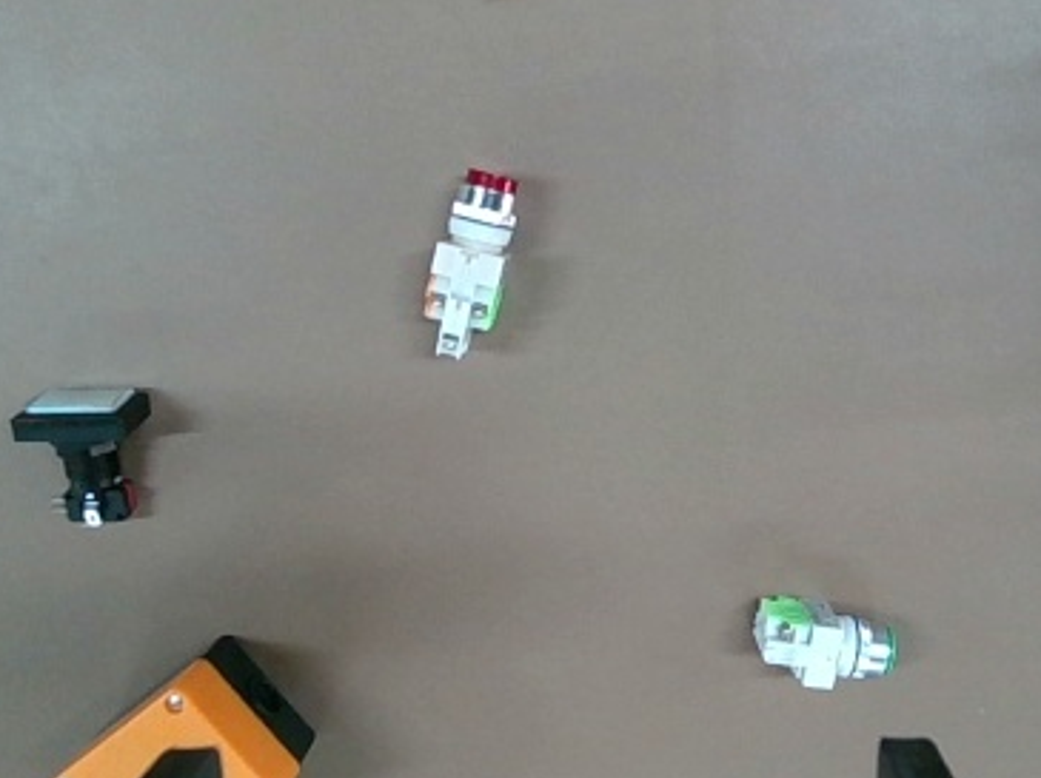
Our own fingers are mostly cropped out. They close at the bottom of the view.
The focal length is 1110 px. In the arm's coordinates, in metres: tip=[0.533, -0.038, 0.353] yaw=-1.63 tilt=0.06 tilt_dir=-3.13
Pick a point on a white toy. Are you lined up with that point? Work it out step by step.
White toy: at (463, 294)
Where the gripper would land: (602, 371)
Offset right in the image ≈ -0.059 m
Offset up in the image ≈ 0.041 m
Image right, in the arm's axes = (cos(yaw), sin(yaw)) = (cos(-1.63), sin(-1.63)) = (-0.059, -0.998)
Image up, in the arm's axes = (-sin(yaw), cos(yaw)) = (0.998, -0.059)
Move = offset right × image right + offset up × image up = -0.059 × (-0.059, -0.998) + 0.041 × (0.998, -0.059) = (0.044, 0.056) m
Goal = tip + move = (0.533, -0.038) + (0.044, 0.056) = (0.577, 0.018) m
Distance to move = √(0.044² + 0.056²) = 0.071 m
Lined up (within 0.02 m)? 0.071 ≥ 0.02, so no
